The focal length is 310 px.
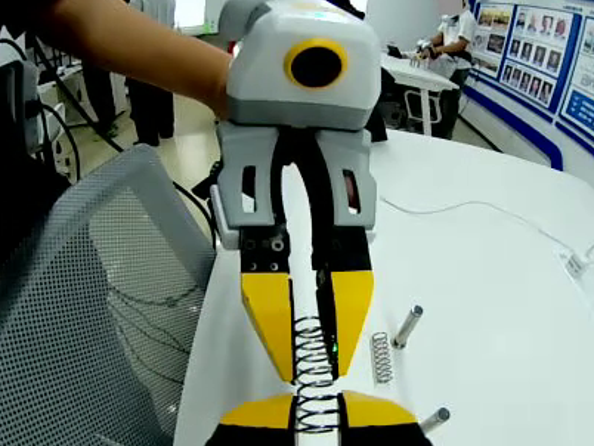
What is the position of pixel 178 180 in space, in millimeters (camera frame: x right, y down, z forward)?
(-829, -301, 2057)

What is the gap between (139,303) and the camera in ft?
0.91

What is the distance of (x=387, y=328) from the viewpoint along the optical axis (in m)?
0.31

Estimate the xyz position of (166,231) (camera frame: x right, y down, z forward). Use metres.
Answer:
(-0.147, 0.007, 0.329)

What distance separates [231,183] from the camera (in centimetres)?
14.8

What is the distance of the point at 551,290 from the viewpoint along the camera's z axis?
357mm

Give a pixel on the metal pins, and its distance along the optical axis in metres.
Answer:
[407,324], 0.265 metres

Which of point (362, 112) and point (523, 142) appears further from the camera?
point (523, 142)

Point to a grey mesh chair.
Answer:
(64, 368)

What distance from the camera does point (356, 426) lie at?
7.8 centimetres

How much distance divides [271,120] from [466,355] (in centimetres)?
29.9

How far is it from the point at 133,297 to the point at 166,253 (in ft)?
0.23

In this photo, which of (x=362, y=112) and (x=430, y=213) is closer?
(x=362, y=112)

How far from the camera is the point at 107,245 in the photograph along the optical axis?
0.831 ft

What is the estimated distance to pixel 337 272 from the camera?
138mm

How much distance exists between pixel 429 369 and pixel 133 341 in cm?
29.2

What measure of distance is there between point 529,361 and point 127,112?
13.778ft

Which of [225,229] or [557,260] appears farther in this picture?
[557,260]

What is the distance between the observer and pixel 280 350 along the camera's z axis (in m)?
0.12
